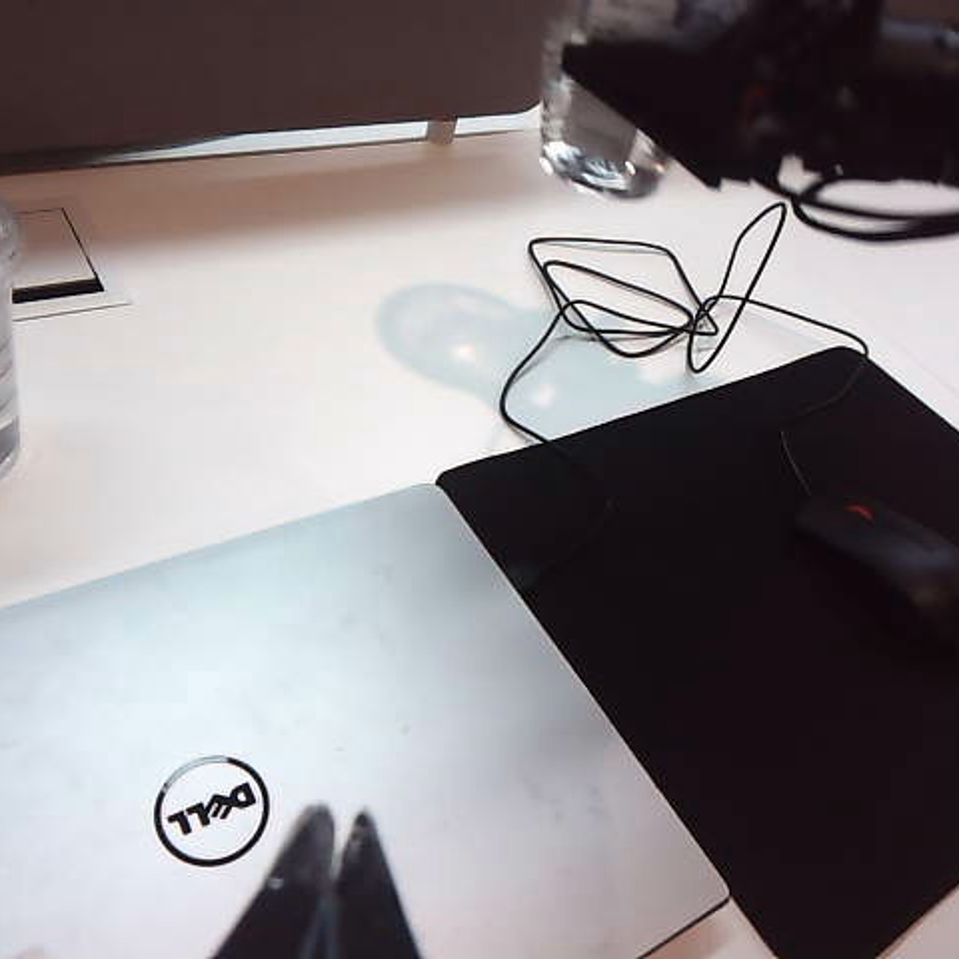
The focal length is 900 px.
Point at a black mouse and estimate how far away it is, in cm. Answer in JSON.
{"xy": [934, 590], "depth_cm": 46.5}
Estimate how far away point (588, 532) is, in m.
0.484
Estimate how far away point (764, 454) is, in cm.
55.6
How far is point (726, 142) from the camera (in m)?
0.359
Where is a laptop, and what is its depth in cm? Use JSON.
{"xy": [72, 774], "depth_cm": 33.3}
